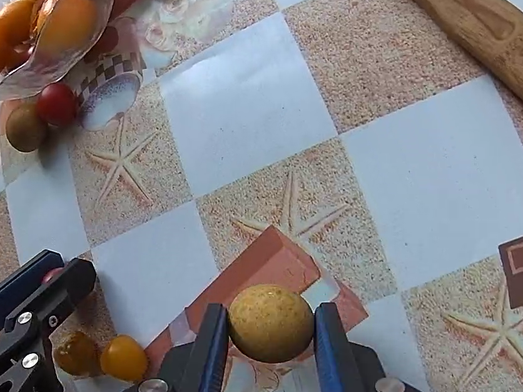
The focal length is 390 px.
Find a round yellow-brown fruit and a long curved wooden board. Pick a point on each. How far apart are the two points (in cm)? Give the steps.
Round yellow-brown fruit: pixel (271, 323), depth: about 10.5 cm
Long curved wooden board: pixel (466, 4), depth: about 11.7 cm
Gap in the image plane: about 13.5 cm
Depth gap = 11.7 - 10.5 = 1.2 cm
Total distance = sqrt(gap in the image plane^2 + depth gap^2) = sqrt(13.5^2 + 1.2^2) = 13.6 cm
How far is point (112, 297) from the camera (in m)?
0.178
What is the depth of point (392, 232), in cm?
13.8
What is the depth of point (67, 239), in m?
0.188
